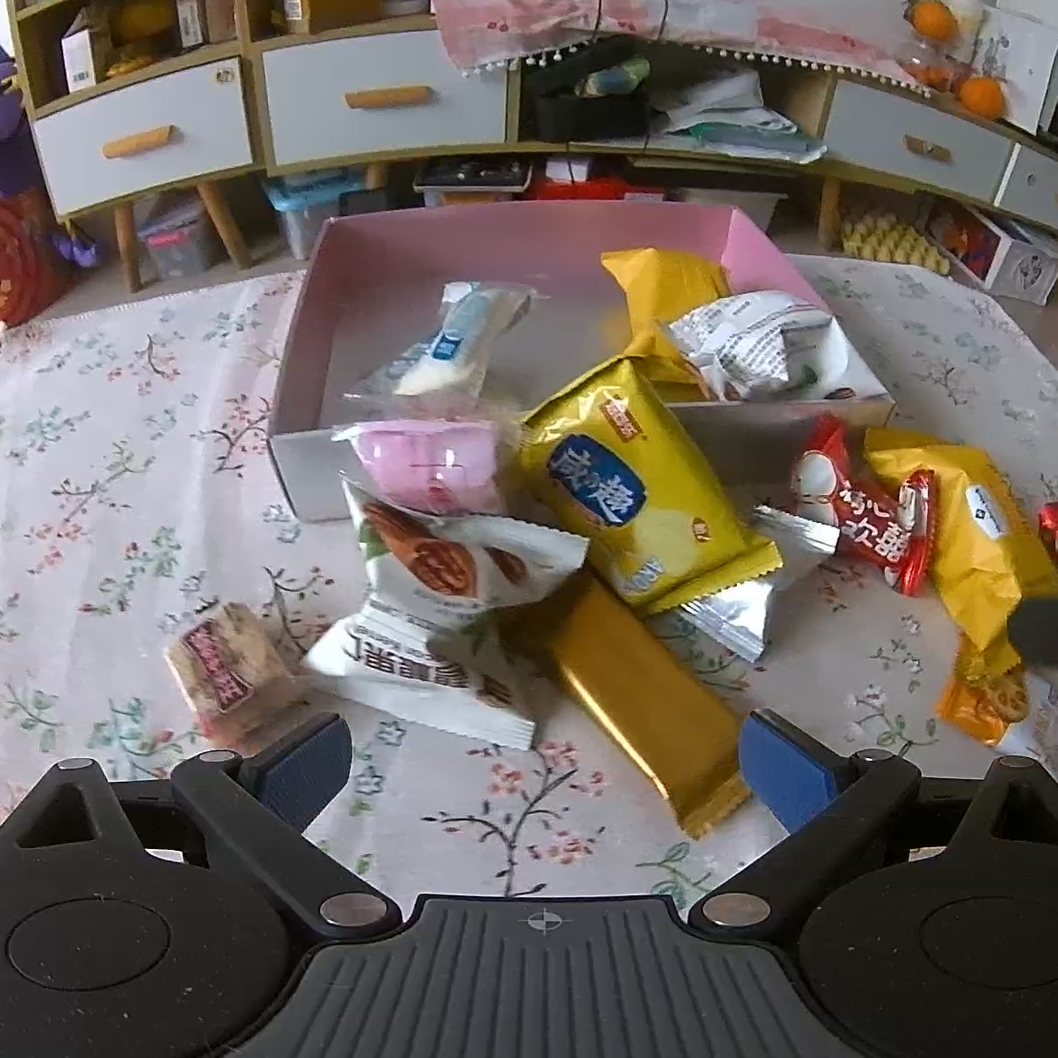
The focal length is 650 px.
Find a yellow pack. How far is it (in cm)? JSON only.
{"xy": [664, 283], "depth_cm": 28.7}
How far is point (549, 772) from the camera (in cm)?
19.5
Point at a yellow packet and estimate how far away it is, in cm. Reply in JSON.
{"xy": [606, 457], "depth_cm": 20.4}
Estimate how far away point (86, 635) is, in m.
0.211
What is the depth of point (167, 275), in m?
0.934
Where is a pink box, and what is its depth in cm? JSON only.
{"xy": [378, 271], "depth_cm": 34.6}
